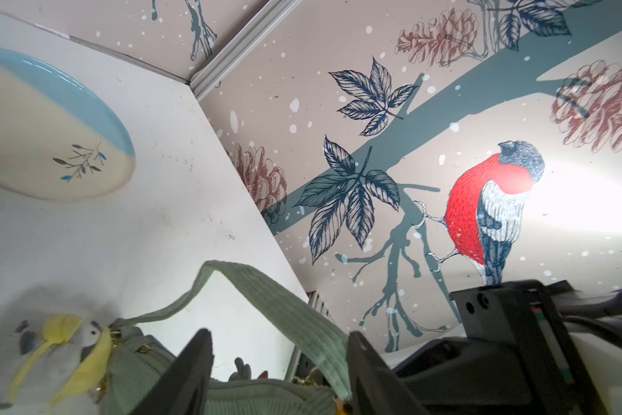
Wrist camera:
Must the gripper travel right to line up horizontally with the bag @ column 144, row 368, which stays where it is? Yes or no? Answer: no
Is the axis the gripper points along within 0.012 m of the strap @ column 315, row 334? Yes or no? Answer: no
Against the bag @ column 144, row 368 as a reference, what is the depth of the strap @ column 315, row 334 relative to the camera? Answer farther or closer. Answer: closer
